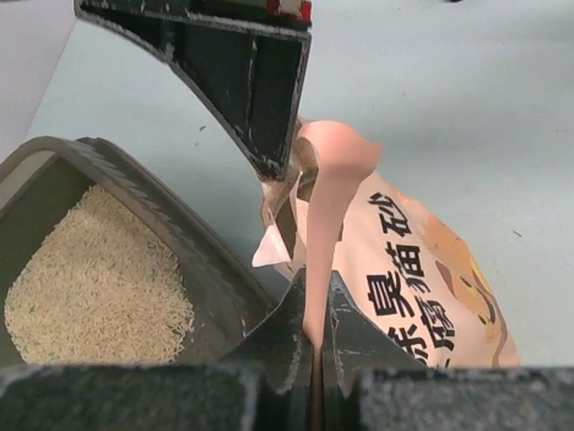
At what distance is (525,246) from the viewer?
14.87 inches

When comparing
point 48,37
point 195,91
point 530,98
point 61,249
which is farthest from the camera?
point 48,37

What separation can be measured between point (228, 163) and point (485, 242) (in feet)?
0.893

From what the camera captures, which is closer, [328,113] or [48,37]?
[328,113]

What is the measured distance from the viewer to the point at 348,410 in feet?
0.139

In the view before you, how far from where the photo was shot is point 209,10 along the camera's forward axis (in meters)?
0.209

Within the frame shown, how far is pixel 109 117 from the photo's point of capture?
610 millimetres

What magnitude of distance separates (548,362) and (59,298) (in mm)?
488

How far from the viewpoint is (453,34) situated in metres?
0.461

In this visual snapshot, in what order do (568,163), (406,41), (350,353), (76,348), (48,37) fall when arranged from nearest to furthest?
(350,353), (568,163), (406,41), (76,348), (48,37)

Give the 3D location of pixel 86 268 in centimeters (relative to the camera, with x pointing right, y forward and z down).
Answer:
(-21.9, 54.1, 5.8)

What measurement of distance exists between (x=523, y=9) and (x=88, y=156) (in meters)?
0.435

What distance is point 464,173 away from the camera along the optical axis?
0.416m

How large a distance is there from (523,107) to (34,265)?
0.546 metres

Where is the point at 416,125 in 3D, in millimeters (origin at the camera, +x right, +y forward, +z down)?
(123, 447, -85)

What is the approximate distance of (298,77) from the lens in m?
0.223

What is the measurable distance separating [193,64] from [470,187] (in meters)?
0.278

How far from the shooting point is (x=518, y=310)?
14.40 inches

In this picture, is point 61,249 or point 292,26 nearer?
point 292,26

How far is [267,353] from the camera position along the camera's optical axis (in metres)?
0.087

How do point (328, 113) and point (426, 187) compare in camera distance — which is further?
point (328, 113)

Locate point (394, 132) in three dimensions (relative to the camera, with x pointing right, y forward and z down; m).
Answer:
(0.103, 0.454, -0.080)

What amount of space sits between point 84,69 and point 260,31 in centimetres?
52.8
